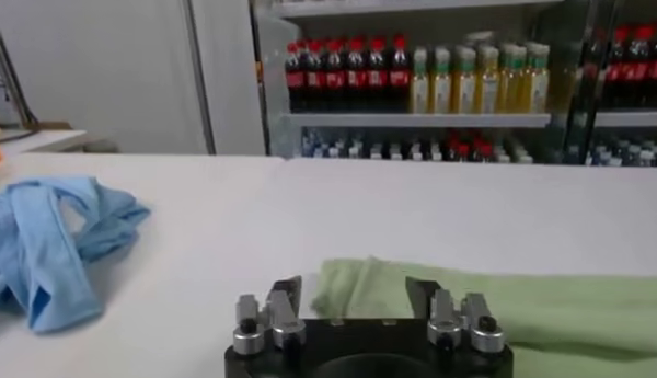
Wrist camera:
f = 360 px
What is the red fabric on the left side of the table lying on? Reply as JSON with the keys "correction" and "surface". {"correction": "The fabric on the left is light blue, not red.", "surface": "white table"}
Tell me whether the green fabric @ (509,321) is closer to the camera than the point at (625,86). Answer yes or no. Yes
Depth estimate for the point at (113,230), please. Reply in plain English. About 339 mm.
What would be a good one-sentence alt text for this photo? A robot gripper faces a white table with crumpled fabric on it, with shelves of bottled drinks in the background.
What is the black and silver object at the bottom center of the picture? A robot gripper
